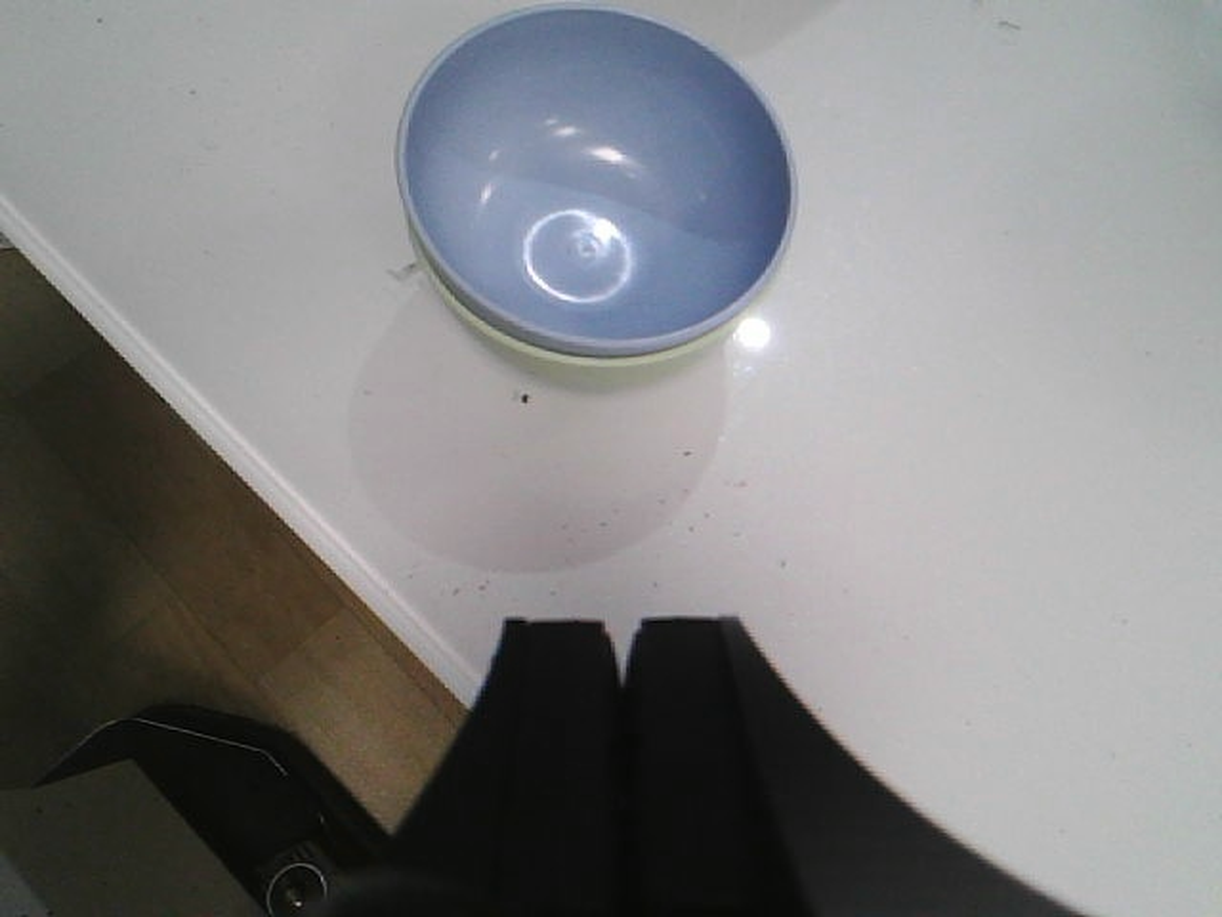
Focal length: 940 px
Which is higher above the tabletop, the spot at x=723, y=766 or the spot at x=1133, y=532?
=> spot at x=723, y=766
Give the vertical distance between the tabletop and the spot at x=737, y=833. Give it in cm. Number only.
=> 23
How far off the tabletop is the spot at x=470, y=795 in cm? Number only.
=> 23
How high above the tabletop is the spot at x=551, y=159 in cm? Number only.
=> 3
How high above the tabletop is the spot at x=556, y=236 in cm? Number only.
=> 2
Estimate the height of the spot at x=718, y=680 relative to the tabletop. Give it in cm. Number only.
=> 22
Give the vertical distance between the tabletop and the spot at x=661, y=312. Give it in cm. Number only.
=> 3
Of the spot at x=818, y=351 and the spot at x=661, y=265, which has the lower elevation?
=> spot at x=818, y=351
